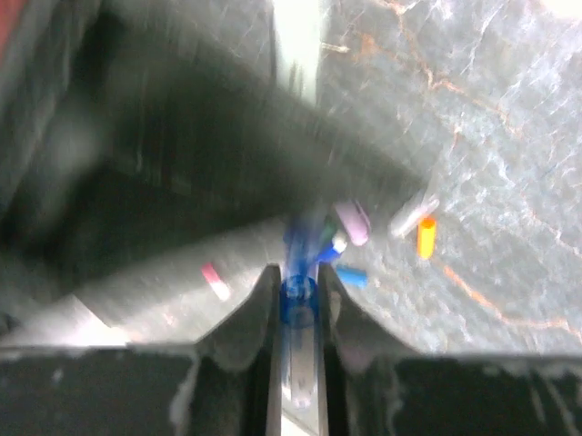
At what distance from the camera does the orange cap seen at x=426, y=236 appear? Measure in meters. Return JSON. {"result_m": 0.303}
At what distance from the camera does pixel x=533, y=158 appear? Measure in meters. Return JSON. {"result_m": 0.243}
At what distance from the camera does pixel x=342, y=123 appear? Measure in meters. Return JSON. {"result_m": 0.278}
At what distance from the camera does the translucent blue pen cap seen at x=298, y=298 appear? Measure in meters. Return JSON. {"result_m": 0.105}
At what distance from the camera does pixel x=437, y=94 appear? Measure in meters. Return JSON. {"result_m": 0.242}
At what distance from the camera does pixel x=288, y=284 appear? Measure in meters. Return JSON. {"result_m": 0.115}
